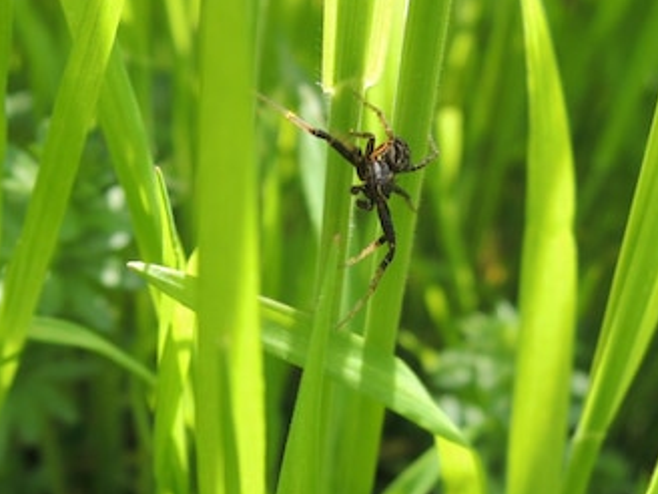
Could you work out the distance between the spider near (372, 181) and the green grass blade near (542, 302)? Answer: Roughly 1.7 centimeters.
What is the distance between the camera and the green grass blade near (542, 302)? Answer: Roughly 13.0 centimeters.
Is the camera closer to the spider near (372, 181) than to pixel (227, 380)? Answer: No.
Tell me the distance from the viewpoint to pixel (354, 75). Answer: Roughly 10.9 centimeters.
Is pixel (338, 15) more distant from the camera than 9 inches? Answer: No.
